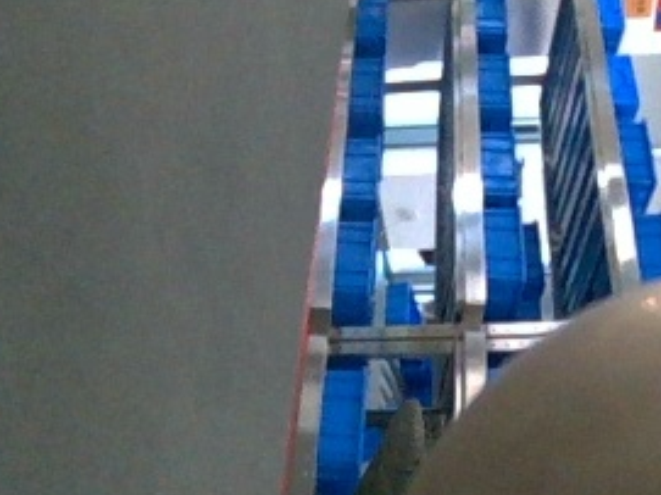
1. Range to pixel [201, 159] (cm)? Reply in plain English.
Measured from the camera, pixel [201, 159] is 62.6 cm away.
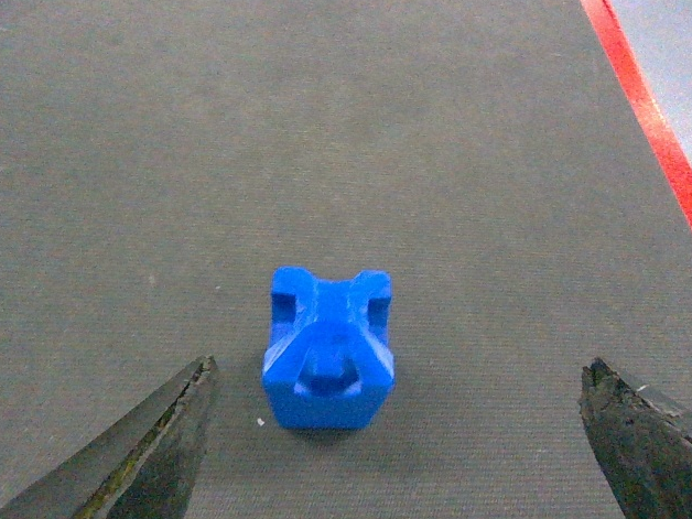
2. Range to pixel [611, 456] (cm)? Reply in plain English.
Measured from the camera, pixel [611, 456] is 8.5 cm away.
